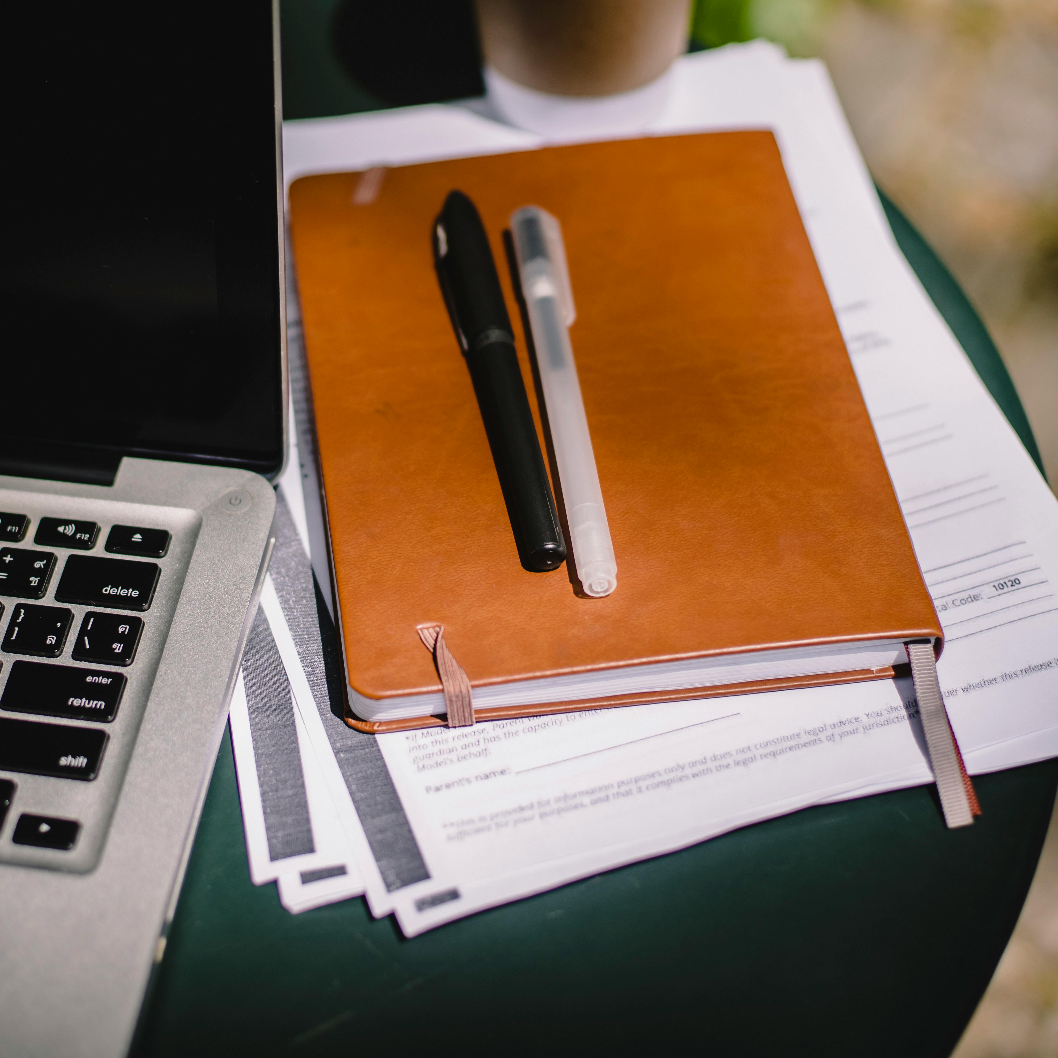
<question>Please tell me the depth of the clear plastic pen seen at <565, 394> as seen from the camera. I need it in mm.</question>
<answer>335mm</answer>
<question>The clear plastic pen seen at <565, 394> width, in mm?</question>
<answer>10mm</answer>
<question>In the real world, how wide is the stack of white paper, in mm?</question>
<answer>216mm</answer>
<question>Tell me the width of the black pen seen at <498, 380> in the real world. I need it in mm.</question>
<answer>13mm</answer>
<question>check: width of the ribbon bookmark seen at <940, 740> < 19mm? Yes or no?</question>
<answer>yes</answer>
